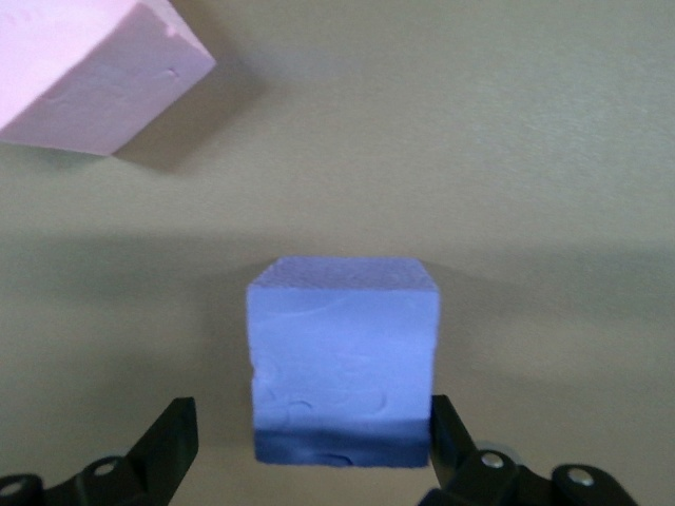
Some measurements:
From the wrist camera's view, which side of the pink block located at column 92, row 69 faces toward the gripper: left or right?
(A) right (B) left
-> A
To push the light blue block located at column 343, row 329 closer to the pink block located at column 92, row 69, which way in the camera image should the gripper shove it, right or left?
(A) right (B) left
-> B
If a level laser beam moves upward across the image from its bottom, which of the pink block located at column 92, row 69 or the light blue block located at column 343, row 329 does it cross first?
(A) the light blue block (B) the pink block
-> A
